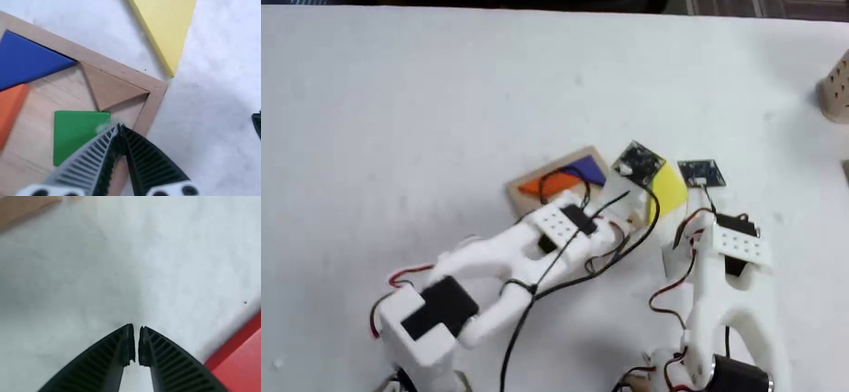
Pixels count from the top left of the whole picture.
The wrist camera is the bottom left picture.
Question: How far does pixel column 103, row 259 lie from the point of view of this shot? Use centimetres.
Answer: 12.0 cm

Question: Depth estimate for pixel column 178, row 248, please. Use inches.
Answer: 4.5 in

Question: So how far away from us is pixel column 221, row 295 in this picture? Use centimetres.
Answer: 12.1 cm

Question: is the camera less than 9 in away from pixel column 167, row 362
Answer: yes

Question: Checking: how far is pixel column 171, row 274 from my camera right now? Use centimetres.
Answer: 12.0 cm

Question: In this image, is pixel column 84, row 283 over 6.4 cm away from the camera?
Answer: yes

